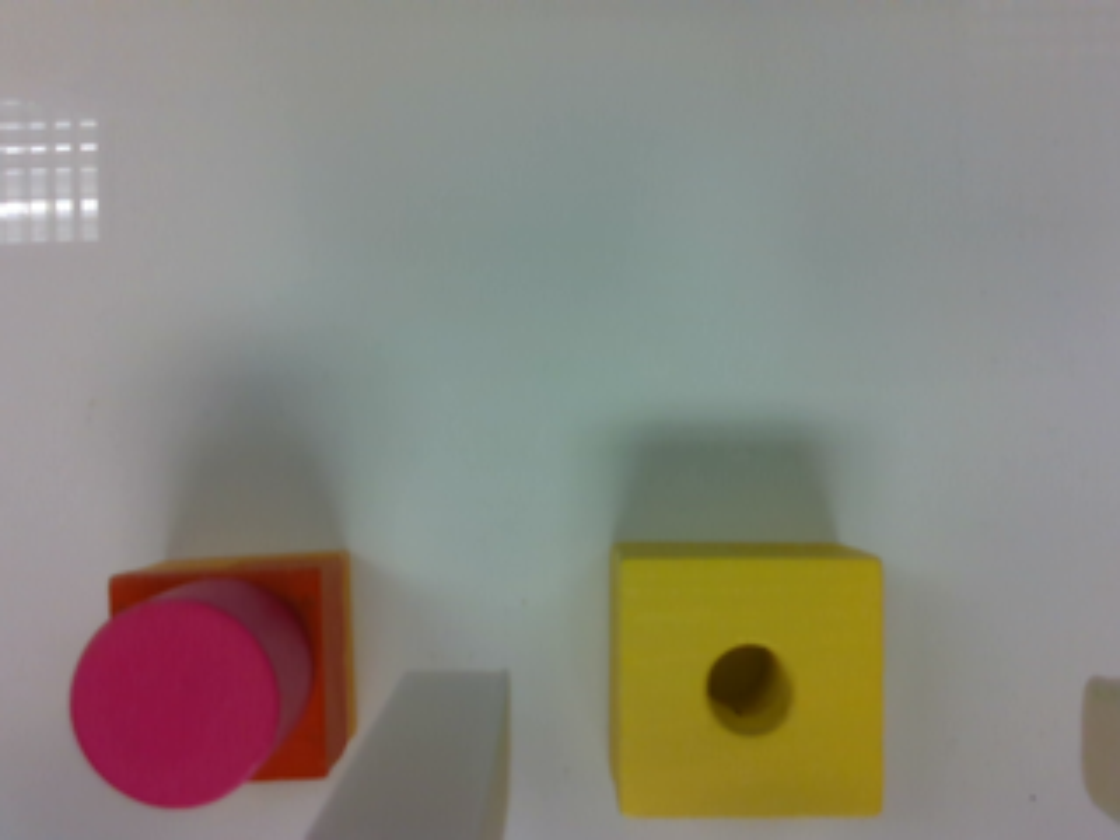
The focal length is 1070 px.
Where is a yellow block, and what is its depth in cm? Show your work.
Position in the image: (747, 645)
Opposite edges: (614, 679), (880, 679)
Size in the image = 880 − 614 = 266 px
Real size ≈ 5.0 cm
Depth = focal length × real size / size in the image = 1070 × 5.0 / 266 = 20.1 cm
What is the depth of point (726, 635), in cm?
20.5
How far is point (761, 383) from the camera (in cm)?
23.4
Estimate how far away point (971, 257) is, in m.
0.234
